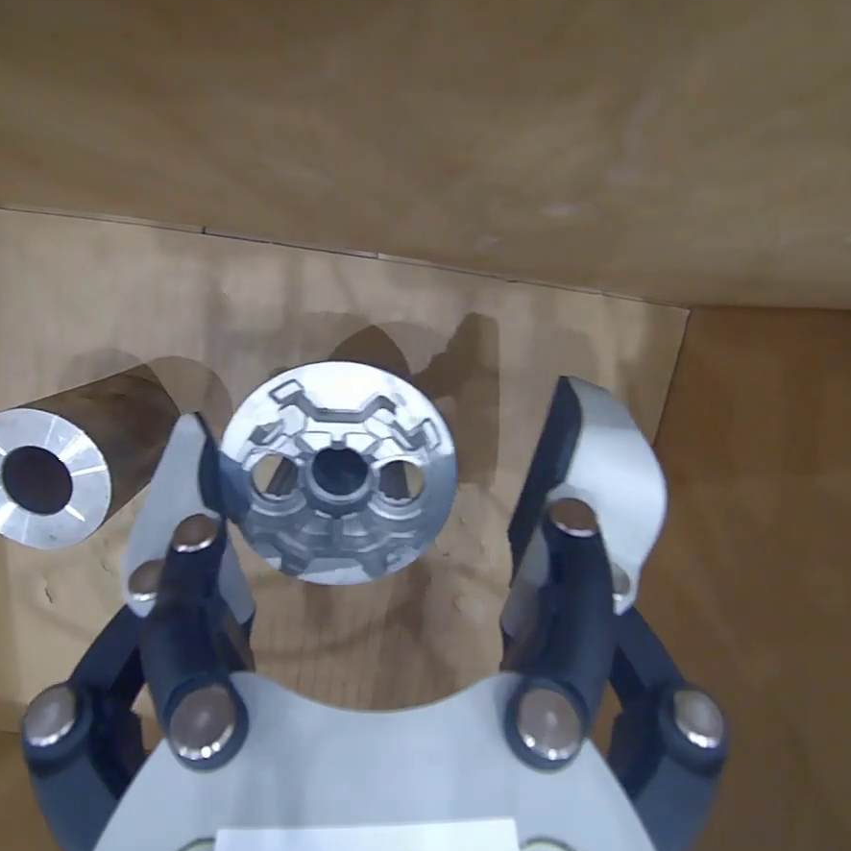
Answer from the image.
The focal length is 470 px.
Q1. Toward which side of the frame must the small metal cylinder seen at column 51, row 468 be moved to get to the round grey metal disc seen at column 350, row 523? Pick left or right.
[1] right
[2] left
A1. [1] right

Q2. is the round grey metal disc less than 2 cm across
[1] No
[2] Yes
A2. [1] No

